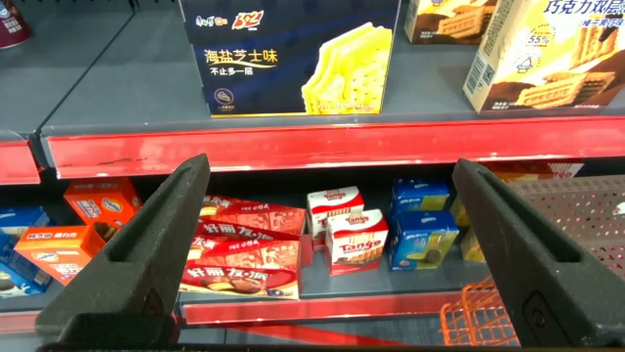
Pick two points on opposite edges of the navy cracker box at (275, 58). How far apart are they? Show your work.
Actual span ≈ 16.5 cm
Edges: (196, 58), (389, 58)
Span in pixels = 389 − 196 = 193 px
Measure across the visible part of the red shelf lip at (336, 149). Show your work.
Actual span ≈ 4.5 cm
Edges: (335, 124), (337, 166)
Span in pixels = √((337 − 335)² + (166 − 124)²) = 42 px
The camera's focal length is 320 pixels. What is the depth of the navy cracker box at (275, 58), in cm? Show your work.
Distance = focal length × actual span / span in pixels = 320 × 16.5 / 193 = 27.4 cm
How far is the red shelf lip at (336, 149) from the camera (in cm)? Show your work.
Distance = focal length × actual span / span in pixels = 320 × 4.5 / 42 = 34.3 cm
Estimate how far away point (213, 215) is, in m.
0.58
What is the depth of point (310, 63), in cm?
27.5
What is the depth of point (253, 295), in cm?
58.2
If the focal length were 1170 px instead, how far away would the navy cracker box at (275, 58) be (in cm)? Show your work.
Distance = focal length × actual span / span in pixels = 1170 × 16.5 / 193 = 100.0 cm
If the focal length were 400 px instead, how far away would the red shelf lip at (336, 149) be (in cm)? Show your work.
Distance = focal length × actual span / span in pixels = 400 × 4.5 / 42 = 42.9 cm
